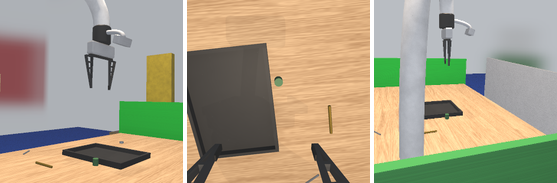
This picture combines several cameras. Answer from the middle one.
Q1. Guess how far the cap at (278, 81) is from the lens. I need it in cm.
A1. 33.9

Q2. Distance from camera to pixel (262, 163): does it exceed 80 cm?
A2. no

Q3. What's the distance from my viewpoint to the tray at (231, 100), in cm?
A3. 36.7

